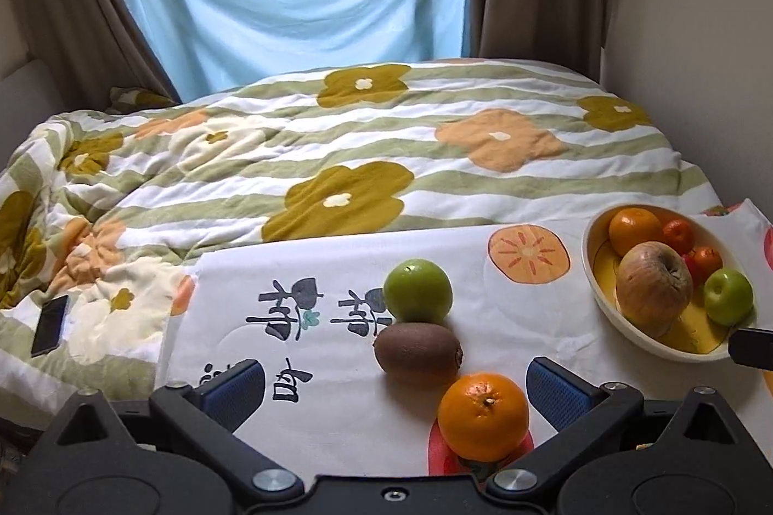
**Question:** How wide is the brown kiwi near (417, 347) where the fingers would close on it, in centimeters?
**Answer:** 6.5

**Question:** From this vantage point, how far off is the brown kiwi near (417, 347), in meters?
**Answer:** 0.291

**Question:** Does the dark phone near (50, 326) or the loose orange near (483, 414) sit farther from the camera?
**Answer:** dark phone

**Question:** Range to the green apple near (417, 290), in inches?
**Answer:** 12.5

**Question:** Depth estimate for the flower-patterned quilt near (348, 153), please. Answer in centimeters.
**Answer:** 87.2

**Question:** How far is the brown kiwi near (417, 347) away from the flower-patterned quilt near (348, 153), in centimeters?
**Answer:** 67.1

